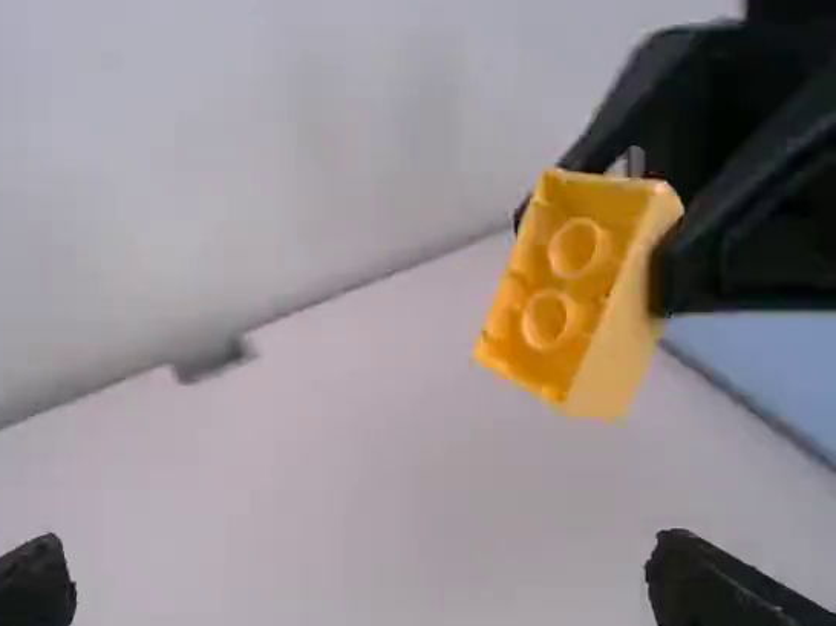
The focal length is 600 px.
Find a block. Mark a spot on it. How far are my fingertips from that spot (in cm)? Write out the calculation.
Where the fingertips would meet: at (362, 565), depth ~ 9.5 cm
Block: at (568, 331), depth ~ 11.7 cm
Ahead = object depth - fingertip depth = 11.7 - 9.5 = 2.2 cm
Right of the fingertips ~ 4.1 cm
Down from the fingertips ~ -3.8 cm
Distance = sqrt(ahead**2 + right**2 + down**2) = sqrt(2.2**2 + 4.1**2 + (-3.8)**2) = 6.0 cm
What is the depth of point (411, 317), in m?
0.552
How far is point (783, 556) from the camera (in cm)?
41.2
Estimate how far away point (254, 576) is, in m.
0.372
